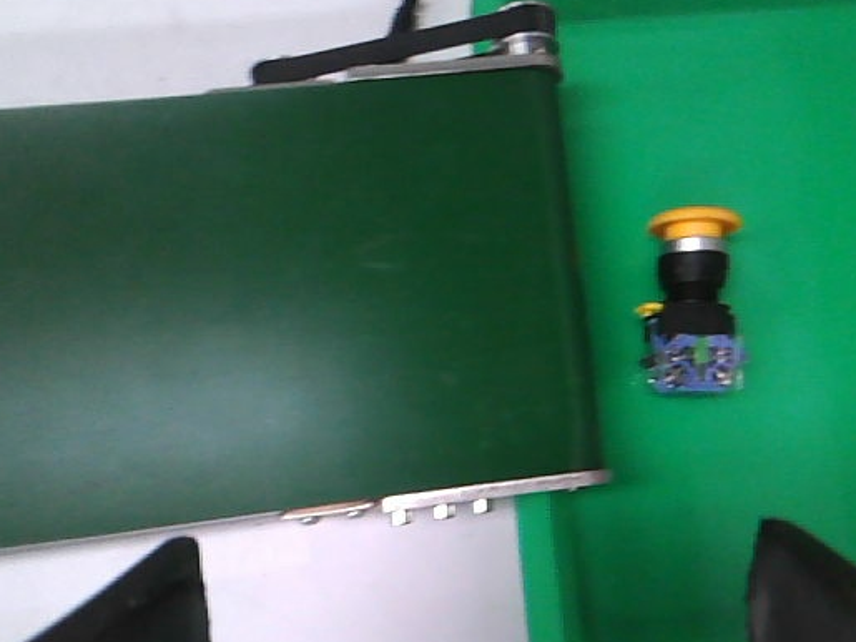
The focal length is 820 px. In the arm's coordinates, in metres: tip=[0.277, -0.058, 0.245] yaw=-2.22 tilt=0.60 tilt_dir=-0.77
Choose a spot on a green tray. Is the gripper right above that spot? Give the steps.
Green tray: at (841, 117)
Spot straight below the gripper: (447, 575)
Error right in the image ≈ 0.189 m
Error up in the image ≈ 0.205 m
Image right, in the arm's axes = (cos(yaw), sin(yaw)) = (cos(-2.22), sin(-2.22)) = (-0.605, -0.797)
Image up, in the arm's axes = (-sin(yaw), cos(yaw)) = (0.797, -0.605)
Move = error right × image right + error up × image up = 0.189 × (-0.605, -0.797) + 0.205 × (0.797, -0.605) = (0.049, -0.275) m
Target = tip + move = (0.277, -0.058) + (0.049, -0.275) = (0.326, -0.333) m
Distance to move = √(0.049² + (-0.275)²) = 0.279 m
Lined up (within 0.02 m)? 0.279 ≥ 0.02, so no
